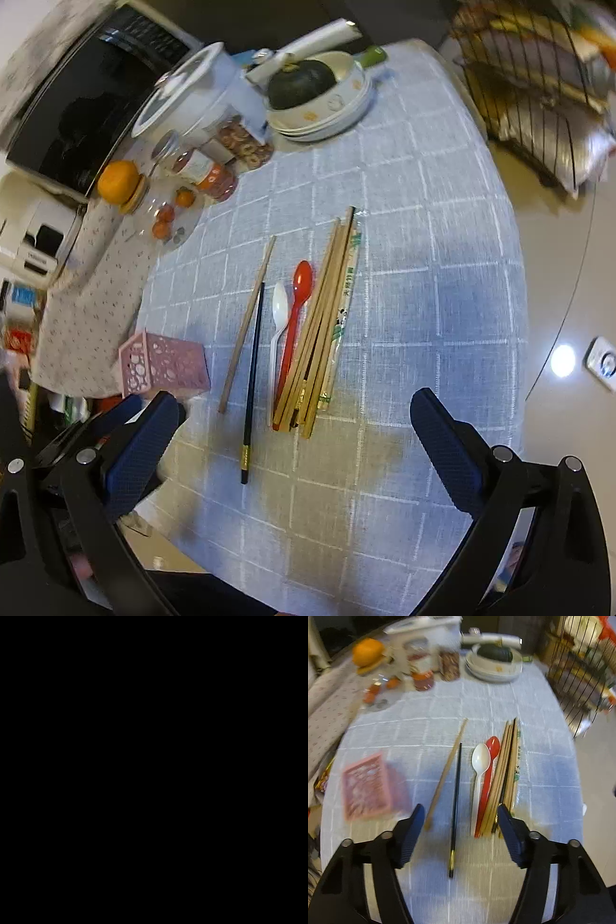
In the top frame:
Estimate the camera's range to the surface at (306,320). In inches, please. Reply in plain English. Close to 12.3 inches.
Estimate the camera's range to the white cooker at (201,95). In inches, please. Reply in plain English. Close to 13.4 inches.
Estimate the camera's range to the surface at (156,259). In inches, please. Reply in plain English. Close to 21.2 inches.
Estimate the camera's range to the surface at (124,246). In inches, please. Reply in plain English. Close to 25.4 inches.
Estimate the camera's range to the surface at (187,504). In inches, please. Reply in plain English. Close to 13.3 inches.
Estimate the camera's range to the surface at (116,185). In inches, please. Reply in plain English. Close to 14.6 inches.
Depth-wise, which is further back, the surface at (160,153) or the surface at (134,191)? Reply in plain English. Probably the surface at (134,191).
